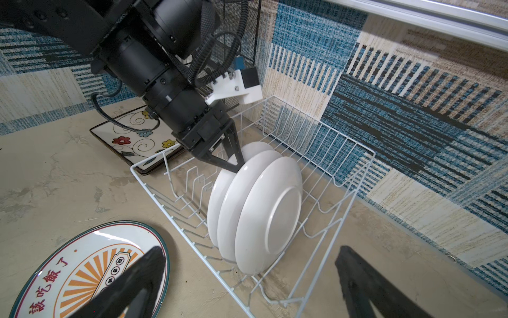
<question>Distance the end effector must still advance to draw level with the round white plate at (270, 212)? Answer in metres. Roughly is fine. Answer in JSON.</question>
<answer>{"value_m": 0.14}</answer>
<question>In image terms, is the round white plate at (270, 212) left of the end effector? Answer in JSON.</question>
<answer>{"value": false}</answer>
